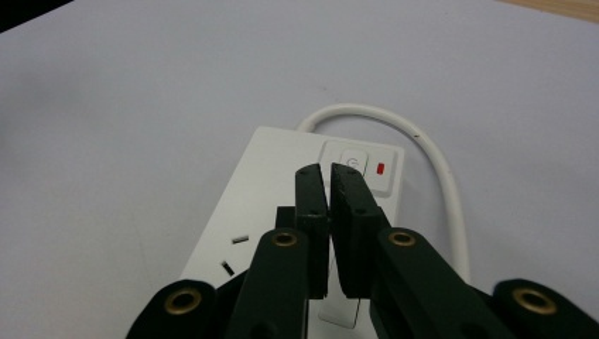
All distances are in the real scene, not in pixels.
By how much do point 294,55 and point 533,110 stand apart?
0.176 m

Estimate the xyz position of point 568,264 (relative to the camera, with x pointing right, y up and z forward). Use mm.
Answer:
(121, -43, 137)

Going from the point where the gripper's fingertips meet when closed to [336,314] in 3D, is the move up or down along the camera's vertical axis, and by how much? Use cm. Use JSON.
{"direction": "down", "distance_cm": 4.8}

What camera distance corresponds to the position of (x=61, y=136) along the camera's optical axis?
9.26 inches

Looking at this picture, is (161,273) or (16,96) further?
(16,96)

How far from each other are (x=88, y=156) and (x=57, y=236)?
0.063 m

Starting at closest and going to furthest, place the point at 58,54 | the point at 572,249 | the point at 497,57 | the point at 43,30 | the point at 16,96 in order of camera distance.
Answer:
the point at 572,249 < the point at 497,57 < the point at 16,96 < the point at 58,54 < the point at 43,30

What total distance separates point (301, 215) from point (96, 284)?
0.147 m

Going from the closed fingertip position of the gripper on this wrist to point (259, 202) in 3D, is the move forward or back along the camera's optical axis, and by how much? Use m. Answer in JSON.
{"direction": "forward", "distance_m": 0.036}

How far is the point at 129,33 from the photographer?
1.058ft

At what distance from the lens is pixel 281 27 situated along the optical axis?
289mm

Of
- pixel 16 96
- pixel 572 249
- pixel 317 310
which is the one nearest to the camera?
pixel 317 310

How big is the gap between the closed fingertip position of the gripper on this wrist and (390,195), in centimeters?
4.4

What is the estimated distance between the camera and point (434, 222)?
157 mm

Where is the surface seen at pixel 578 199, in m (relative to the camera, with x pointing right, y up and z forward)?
(0.142, -0.016, 0.154)

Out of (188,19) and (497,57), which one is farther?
(188,19)

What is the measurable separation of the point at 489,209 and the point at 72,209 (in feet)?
0.797

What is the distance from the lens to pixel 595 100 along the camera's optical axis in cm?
19.0

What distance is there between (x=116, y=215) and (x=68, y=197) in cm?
4.3

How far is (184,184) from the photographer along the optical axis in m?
0.192

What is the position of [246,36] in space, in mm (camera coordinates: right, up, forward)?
(-49, 126, 288)

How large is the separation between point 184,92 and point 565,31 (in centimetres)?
30.0

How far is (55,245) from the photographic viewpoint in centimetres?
17.8

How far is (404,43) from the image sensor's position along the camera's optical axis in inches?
9.84

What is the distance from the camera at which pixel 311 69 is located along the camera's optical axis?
0.803 ft

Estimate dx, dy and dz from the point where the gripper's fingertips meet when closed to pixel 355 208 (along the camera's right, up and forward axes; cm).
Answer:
(0.4, -0.3, -4.0)

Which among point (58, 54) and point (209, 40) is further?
point (58, 54)
